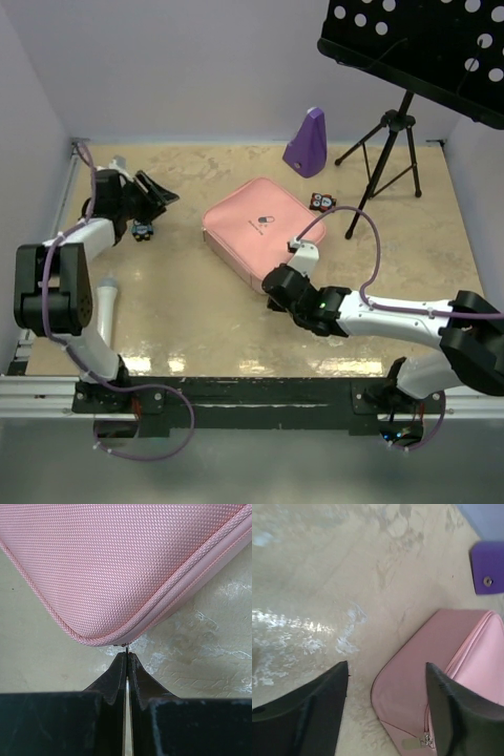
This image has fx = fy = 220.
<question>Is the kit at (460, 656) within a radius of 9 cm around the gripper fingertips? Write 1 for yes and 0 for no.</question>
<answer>0</answer>
